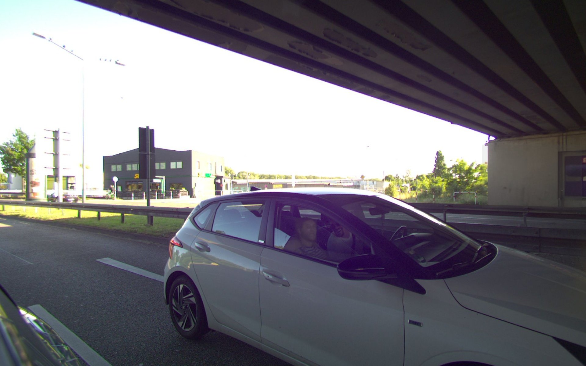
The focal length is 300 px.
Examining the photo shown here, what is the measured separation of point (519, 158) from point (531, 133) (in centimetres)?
184

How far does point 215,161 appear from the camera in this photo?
54435 millimetres

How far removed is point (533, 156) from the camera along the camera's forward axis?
64.8ft

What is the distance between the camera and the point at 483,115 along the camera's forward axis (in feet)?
55.0

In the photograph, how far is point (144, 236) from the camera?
343 inches

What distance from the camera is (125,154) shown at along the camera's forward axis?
5146 centimetres

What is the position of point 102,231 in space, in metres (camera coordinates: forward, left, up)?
(10.16, 6.22, -1.61)

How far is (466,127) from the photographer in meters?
18.2

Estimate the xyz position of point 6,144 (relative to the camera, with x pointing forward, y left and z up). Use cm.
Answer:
(4378, 4051, 525)

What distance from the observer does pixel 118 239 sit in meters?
8.91

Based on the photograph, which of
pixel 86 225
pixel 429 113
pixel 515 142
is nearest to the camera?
pixel 86 225

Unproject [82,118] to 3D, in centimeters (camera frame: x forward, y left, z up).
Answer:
(1924, 1303, 391)

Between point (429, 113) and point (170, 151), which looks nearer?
point (429, 113)

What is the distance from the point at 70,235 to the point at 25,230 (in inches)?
134

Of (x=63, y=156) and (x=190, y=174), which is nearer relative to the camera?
(x=63, y=156)

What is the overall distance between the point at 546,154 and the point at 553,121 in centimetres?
211

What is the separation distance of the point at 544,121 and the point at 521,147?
3489 millimetres

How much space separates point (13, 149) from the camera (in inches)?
1686

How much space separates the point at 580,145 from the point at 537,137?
2138 millimetres

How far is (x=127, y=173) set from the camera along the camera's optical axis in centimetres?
5131

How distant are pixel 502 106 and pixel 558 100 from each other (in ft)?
7.91

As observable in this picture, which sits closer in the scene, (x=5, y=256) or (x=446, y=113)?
(x=5, y=256)

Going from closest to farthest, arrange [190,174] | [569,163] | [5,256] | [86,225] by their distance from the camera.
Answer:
1. [5,256]
2. [86,225]
3. [569,163]
4. [190,174]
